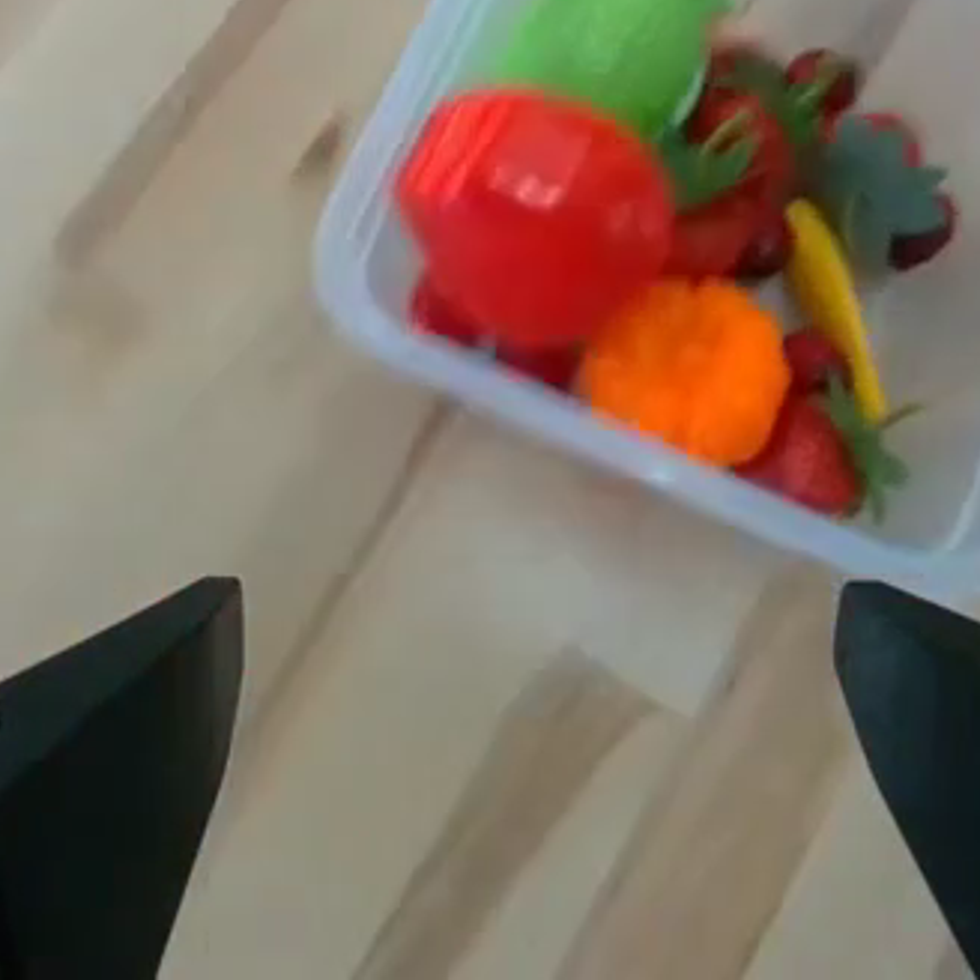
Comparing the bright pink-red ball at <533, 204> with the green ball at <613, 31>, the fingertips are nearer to the bright pink-red ball.
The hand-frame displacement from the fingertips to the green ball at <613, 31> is 1.1 inches right, 2.9 inches up and 6.6 inches forward.
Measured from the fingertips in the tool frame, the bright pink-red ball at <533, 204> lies 0.2 inches right, 1.4 inches up and 4.7 inches forward.
